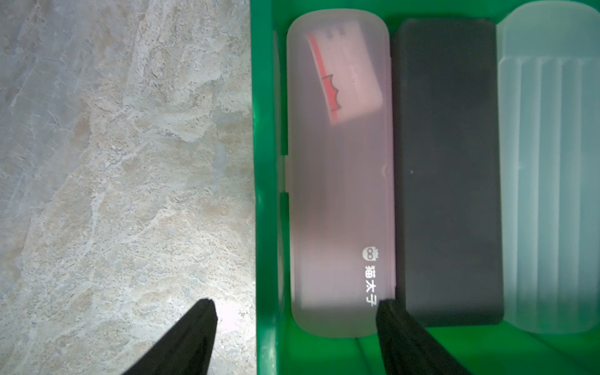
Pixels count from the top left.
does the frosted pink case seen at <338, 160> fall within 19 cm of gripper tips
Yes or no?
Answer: yes
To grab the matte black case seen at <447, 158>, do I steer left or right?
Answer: right
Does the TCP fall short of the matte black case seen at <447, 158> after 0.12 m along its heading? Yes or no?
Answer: no
